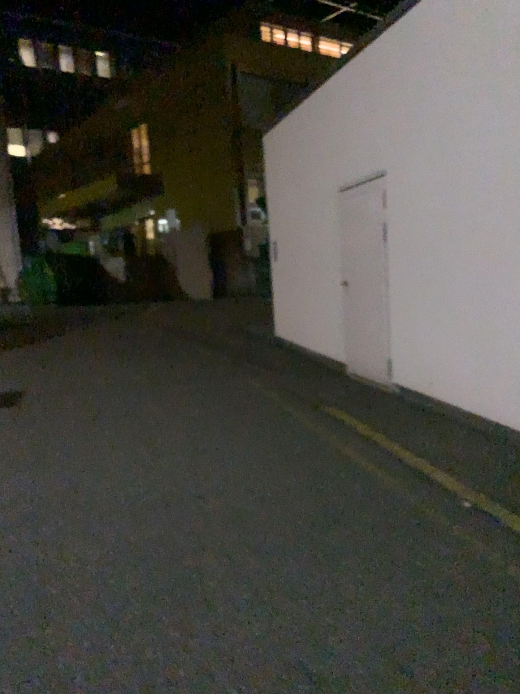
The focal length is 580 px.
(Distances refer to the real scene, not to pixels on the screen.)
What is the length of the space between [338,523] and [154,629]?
3.96 feet

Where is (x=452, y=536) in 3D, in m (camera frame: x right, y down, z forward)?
(0.98, 1.00, 2.94)

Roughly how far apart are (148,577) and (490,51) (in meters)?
3.82

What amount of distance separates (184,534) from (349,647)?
116 centimetres

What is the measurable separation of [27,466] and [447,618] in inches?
119

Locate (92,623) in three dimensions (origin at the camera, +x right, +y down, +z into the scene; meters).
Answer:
(-0.66, 1.13, 2.31)

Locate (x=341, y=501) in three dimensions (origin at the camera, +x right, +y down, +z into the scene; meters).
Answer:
(0.48, 0.95, 3.40)

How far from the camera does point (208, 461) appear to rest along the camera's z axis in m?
4.11

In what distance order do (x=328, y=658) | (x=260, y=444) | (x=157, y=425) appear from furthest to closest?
(x=157, y=425) > (x=260, y=444) > (x=328, y=658)

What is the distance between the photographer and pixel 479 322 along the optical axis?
4.25 m

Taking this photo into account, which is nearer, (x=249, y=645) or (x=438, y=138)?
(x=249, y=645)

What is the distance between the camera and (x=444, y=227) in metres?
4.55

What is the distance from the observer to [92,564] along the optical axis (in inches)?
109

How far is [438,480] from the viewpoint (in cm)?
363

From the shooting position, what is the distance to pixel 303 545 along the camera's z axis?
290 centimetres

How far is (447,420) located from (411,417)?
0.30 metres

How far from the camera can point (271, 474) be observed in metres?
3.85

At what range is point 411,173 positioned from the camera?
4973 mm

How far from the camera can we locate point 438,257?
15.3 ft

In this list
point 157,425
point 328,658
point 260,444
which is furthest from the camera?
point 157,425

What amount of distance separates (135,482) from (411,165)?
134 inches

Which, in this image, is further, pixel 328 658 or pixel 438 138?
pixel 438 138
